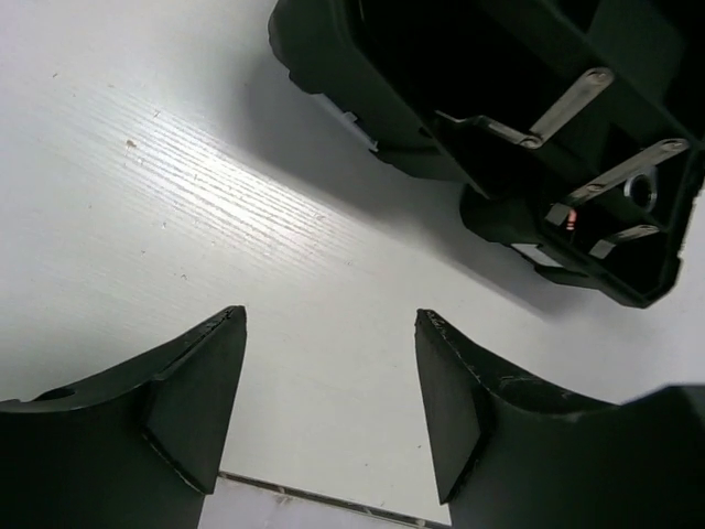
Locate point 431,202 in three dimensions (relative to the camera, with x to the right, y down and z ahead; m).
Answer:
(0.086, -0.066, 0.430)

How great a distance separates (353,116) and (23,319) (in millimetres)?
269

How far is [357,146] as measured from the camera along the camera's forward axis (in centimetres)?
39.4

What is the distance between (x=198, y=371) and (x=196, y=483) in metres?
0.027

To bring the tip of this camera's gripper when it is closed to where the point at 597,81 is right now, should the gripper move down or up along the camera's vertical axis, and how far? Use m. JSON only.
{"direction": "up", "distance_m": 0.108}

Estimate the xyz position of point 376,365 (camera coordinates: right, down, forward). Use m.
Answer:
(0.030, 0.091, 0.410)

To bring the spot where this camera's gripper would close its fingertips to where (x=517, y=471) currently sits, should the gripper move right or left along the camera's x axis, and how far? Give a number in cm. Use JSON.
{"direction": "right", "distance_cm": 2.9}

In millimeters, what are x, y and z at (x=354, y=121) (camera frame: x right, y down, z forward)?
(7, -109, 321)

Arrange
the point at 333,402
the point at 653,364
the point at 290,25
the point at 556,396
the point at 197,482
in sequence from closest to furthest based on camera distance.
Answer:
the point at 556,396 → the point at 197,482 → the point at 290,25 → the point at 333,402 → the point at 653,364

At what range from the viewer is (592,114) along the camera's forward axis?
0.773 feet

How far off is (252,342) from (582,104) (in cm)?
28.3

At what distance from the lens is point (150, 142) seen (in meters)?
0.322

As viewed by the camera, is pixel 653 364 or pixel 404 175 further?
pixel 653 364

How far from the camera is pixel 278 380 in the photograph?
14.57 inches

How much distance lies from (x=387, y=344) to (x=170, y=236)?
0.216m

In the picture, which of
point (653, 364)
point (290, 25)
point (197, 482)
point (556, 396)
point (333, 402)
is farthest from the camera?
point (653, 364)

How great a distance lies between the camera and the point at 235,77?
0.346 meters

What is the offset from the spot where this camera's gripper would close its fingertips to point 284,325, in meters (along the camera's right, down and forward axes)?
(-0.046, 0.032, 0.222)

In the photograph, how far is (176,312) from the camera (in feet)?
1.095

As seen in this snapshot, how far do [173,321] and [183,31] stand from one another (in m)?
0.223

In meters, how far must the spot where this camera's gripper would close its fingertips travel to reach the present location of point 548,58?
0.170

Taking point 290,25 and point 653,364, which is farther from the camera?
point 653,364

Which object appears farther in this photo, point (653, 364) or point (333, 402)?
point (653, 364)

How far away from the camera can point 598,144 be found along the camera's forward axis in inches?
10.17

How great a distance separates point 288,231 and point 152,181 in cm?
11.2

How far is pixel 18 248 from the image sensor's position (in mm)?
290

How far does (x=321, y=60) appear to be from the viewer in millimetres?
254
